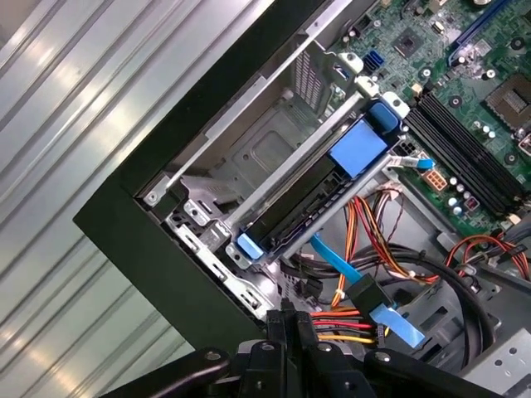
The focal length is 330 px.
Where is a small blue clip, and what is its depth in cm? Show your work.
Position in the image: (250, 245)
Endpoints: (238, 236), (259, 258)
Size in pixels = √((259 − 238)² + (258 − 236)²) = 30 px
Actual size ≈ 1.7 cm
Distance from the camera = focal length × actual size / size in pixels = 330 × 1.7 / 30 = 18.7 cm
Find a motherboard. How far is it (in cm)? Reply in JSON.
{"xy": [465, 99], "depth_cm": 30.7}
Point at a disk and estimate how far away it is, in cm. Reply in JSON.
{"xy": [299, 199], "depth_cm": 19.2}
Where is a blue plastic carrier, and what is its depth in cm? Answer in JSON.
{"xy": [359, 148], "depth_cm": 18.3}
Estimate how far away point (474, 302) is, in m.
0.235
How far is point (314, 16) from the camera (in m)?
0.169
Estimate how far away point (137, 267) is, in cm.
18.2
